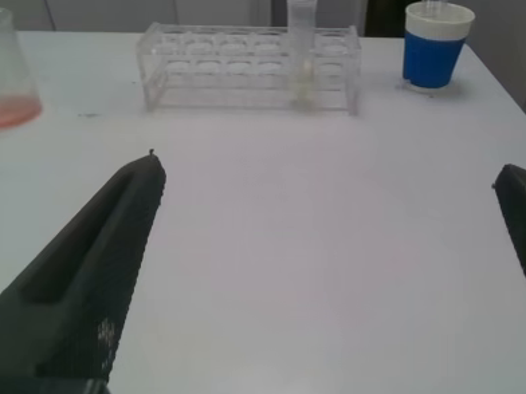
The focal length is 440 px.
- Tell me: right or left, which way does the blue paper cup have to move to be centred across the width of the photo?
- Left
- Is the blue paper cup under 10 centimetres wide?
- Yep
